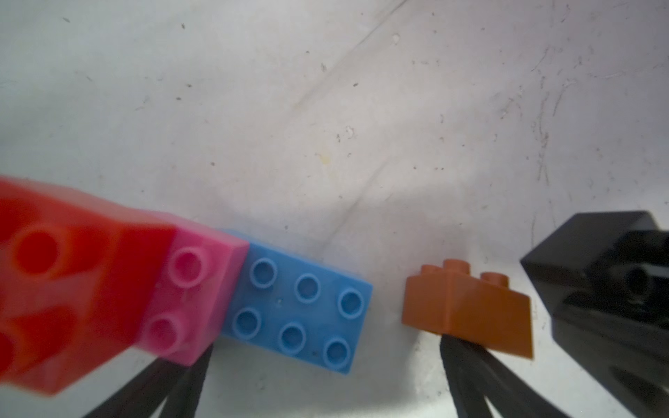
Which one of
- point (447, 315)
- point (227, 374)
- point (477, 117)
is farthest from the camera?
point (477, 117)

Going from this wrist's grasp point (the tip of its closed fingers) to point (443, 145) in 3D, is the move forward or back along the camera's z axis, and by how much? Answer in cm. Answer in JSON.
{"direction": "forward", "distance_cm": 2.2}

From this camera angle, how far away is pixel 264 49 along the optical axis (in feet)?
0.37

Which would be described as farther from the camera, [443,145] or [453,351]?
[443,145]

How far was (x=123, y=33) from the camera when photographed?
0.352ft

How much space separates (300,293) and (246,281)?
19mm

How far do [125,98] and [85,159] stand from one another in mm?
30

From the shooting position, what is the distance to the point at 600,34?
0.442 feet

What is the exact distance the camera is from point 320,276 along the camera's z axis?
8.3 cm

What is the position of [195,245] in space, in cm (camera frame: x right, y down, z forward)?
(-3.4, 1.0, 6.1)

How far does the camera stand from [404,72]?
0.392ft

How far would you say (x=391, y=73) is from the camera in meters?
0.12

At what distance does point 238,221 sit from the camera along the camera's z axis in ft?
0.34

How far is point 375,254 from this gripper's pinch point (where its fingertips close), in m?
0.04

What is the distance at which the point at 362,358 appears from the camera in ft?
0.34

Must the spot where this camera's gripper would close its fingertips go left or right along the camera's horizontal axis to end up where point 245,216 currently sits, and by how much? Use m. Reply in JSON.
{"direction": "left", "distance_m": 0.037}

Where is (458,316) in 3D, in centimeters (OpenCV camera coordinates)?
(4.2, 3.4, 7.6)

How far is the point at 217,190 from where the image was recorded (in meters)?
0.10

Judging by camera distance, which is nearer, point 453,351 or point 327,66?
point 453,351

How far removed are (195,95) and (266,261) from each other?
81 millimetres

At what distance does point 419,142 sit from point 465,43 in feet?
0.20

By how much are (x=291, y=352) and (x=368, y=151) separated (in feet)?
0.28

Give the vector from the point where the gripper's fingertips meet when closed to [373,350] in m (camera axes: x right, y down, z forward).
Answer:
(0.020, 0.010, 0.009)

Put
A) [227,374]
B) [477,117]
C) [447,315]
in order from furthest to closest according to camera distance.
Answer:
[477,117]
[227,374]
[447,315]

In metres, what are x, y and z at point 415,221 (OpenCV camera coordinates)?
(0.042, 0.007, 0.112)

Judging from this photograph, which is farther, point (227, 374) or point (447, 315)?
point (227, 374)

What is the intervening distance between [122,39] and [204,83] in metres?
0.04
